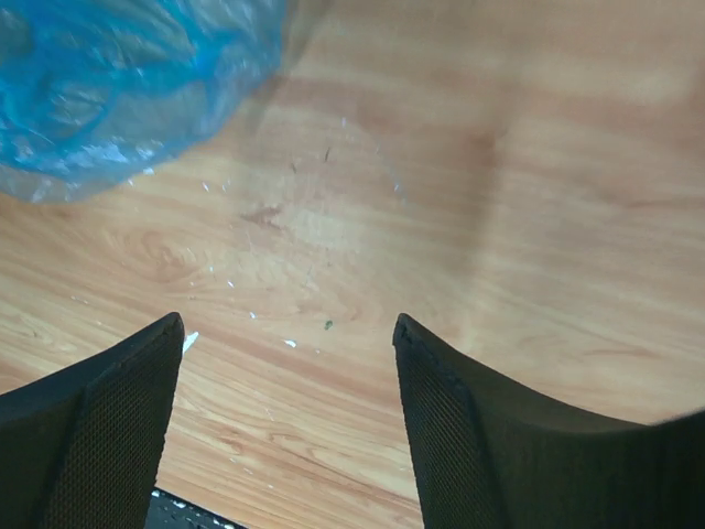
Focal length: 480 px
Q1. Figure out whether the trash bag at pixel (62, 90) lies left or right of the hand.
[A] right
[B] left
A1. B

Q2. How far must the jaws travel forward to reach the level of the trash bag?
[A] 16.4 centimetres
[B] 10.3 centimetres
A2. A

